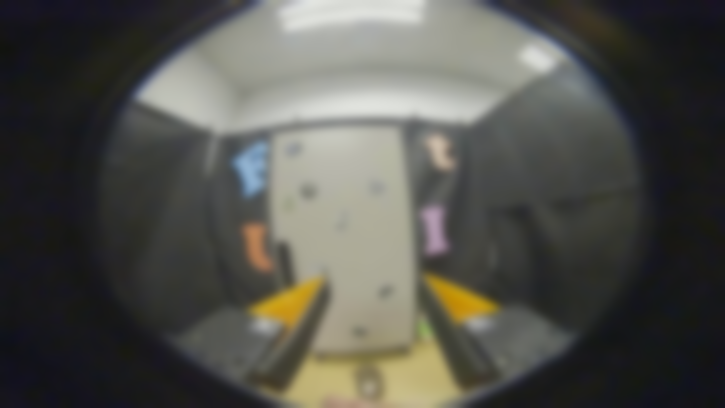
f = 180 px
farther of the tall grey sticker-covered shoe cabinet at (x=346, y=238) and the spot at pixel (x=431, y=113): the spot at pixel (x=431, y=113)
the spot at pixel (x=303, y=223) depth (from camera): 0.419 metres
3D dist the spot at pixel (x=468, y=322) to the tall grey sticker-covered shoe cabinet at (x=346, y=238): 0.372 metres
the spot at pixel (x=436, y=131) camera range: 1.004 metres
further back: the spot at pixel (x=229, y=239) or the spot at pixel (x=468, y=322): the spot at pixel (x=229, y=239)
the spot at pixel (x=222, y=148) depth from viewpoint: 0.919 metres
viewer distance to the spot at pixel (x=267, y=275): 0.840 metres
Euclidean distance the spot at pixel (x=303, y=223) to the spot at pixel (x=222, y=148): 1.141 metres
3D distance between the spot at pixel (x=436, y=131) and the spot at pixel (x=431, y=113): 0.521 metres
